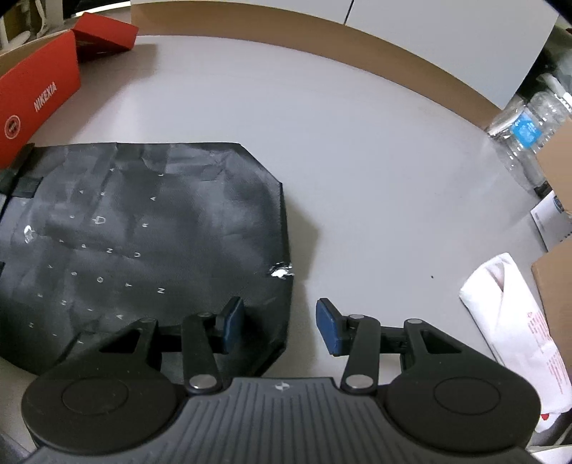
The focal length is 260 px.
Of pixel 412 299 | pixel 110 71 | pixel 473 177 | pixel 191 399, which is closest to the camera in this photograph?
pixel 191 399

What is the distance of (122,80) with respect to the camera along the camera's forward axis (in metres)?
0.28

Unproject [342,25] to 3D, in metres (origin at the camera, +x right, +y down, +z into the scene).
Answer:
(0.122, -0.415, 0.388)

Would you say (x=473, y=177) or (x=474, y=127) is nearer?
(x=473, y=177)

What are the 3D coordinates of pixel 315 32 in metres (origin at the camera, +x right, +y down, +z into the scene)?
(0.070, -0.407, 0.412)

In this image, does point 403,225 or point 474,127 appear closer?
point 403,225

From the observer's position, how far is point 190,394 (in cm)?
4.9

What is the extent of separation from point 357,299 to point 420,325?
11.5cm

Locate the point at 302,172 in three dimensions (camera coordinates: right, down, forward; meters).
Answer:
(0.021, -0.058, 0.247)

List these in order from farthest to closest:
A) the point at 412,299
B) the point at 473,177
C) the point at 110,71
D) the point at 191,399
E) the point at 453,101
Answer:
the point at 453,101 > the point at 473,177 > the point at 110,71 > the point at 412,299 > the point at 191,399

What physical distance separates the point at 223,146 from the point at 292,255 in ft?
0.37

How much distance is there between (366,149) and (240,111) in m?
0.16

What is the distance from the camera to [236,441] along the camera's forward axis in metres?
0.04

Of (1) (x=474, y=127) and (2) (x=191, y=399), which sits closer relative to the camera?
(2) (x=191, y=399)

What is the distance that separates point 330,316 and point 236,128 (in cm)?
22.5

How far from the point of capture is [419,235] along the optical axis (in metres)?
0.24

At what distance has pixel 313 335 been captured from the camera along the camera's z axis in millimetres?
170

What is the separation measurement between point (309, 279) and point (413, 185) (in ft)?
0.63

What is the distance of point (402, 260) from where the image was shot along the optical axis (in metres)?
0.22

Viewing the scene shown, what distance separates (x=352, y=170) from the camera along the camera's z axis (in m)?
0.27

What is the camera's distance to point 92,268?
0.13 metres

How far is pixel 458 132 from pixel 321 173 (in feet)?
1.38

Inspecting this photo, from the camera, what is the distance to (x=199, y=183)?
0.19 meters
